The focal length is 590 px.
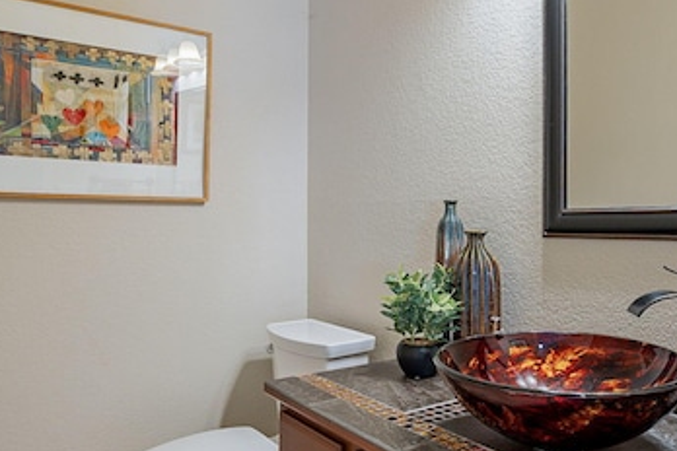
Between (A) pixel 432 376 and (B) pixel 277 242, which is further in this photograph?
(B) pixel 277 242

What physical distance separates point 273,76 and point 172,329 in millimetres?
1068

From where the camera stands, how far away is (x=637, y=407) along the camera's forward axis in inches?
32.3

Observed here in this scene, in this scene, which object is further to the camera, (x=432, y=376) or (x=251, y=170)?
(x=251, y=170)

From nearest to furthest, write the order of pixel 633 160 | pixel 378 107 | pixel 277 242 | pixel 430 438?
pixel 430 438, pixel 633 160, pixel 378 107, pixel 277 242

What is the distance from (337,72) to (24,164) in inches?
44.4

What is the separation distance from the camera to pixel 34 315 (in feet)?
6.66

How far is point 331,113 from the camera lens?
236cm

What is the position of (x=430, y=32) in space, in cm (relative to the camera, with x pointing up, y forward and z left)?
(61, 184, -30)

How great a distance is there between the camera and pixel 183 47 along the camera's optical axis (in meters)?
2.24

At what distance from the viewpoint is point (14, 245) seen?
200cm

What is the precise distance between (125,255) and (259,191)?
560 mm

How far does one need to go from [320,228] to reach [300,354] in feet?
1.98

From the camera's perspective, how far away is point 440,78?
1.80m

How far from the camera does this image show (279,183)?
2.47 meters

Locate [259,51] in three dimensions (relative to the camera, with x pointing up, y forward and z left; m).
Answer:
(0.70, 2.41, 0.31)

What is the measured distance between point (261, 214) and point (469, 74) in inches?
42.6

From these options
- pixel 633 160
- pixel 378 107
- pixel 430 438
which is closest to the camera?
pixel 430 438

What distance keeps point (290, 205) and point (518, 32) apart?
1.25 meters

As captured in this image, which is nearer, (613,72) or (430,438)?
(430,438)

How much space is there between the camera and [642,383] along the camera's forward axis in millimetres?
1043

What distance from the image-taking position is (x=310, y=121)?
2.51 metres

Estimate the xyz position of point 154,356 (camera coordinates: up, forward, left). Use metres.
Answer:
(-0.48, 2.22, 0.66)
